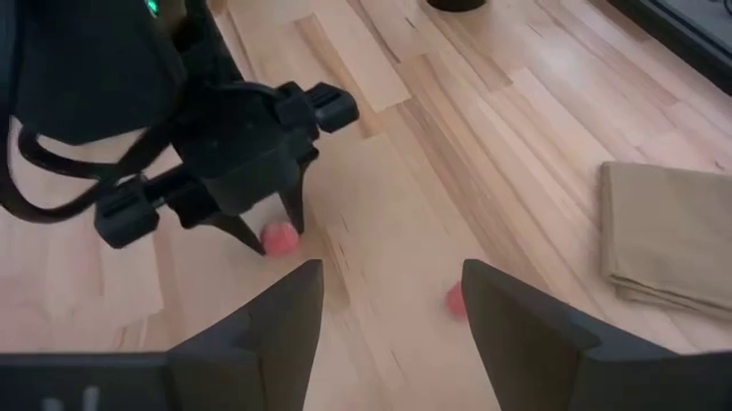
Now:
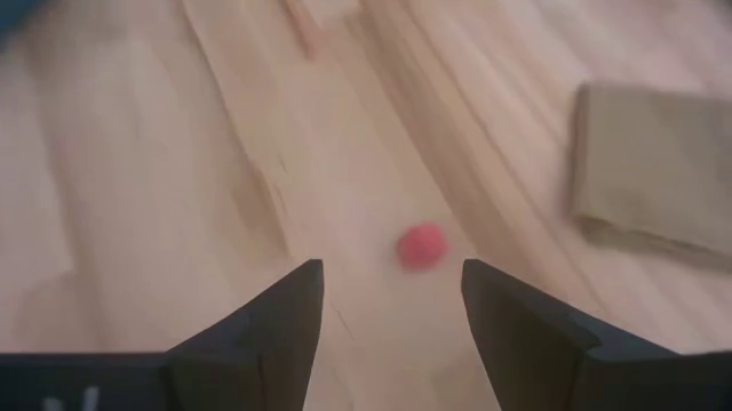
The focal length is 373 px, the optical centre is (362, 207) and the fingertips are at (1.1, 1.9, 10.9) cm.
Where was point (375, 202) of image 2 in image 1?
[426, 261]
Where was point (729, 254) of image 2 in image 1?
out of view
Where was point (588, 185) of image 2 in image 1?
[615, 246]
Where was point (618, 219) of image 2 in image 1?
[644, 279]
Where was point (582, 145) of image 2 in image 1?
[608, 214]
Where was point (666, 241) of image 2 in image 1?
[691, 300]
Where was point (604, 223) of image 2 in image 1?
[633, 283]
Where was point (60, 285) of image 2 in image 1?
[152, 323]
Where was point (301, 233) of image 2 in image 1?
[363, 287]
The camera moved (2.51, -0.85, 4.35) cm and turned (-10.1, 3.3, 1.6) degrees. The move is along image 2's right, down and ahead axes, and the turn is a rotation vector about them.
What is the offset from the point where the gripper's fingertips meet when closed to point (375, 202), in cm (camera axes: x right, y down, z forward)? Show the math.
Match in image 1: (426, 261)
Lens distortion: small
Corrected for the turn = (426, 261) rotated by (10.1, -3.3, -1.6) degrees = (404, 193)
Disparity in x = 404 - 375 = 29 px
Pixels from centre = 404 - 362 = 42 px
Depth = (focal length * move right - pixels from centre * move ahead) / disparity = (373 * 2.51 - 42 * 4.35) / 29 = (936.23 - 182.7) / 29 = 753.53 / 29 = 26.0 cm
Right of the camera = (x - centre x) * depth / focal length = (375 - 362) * 26.0 / 373 = 0.9 cm
Down from the camera = (y - centre y) * depth / focal length = (202 - 207) * 26.0 / 373 = -0.3 cm
Offset = (right, down, depth) - fingertips = (0.9, -0.3, 26.0) - (1.1, 1.9, 10.9) = (-0.2, -2.2, 15.1) cm
Is that point where the fingertips would close? no
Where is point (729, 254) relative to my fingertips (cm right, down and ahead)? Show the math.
Match in image 1: out of view, so can't triangulate
Depth by eye ≈ 22.1 cm
Right of the camera ≈ 22.0 cm
Down from the camera ≈ 2.8 cm
Offset = (right, down, depth) - fingertips = (22.0, 2.8, 22.1) - (1.1, 1.9, 10.9) = (20.9, 0.9, 11.2) cm
Is that point where the fingertips would close? no
